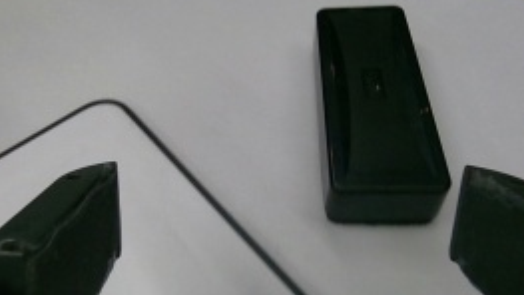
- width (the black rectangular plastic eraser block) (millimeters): 47
